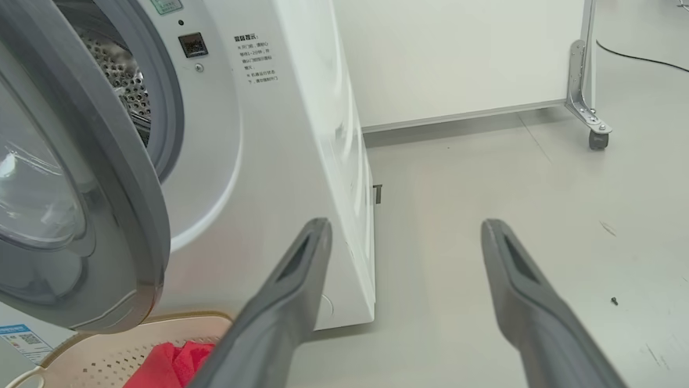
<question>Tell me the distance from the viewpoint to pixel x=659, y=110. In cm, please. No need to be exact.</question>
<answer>94 cm</answer>
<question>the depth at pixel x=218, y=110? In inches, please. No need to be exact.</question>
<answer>16 in</answer>
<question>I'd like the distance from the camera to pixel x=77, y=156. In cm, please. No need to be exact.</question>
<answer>23 cm</answer>
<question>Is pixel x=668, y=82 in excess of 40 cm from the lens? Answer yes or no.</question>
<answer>Yes</answer>
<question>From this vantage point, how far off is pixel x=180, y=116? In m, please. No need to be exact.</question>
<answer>0.41 m</answer>
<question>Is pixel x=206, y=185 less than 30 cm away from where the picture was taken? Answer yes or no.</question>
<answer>No</answer>
